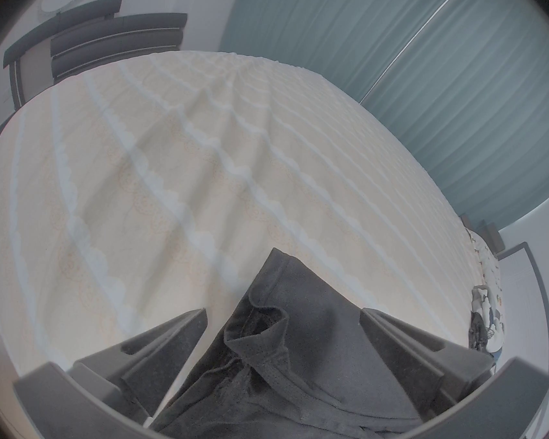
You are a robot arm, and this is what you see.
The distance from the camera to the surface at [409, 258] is 23.2cm.
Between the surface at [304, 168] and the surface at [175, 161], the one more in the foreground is the surface at [175, 161].
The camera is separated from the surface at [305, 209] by 18.8cm.
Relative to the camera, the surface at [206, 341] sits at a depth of 9.0cm.
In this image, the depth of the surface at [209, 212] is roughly 13.9cm.
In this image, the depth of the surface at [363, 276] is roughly 17.2cm.
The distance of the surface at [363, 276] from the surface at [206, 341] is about 17.0cm.
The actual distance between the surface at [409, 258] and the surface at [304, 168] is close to 23.5cm.
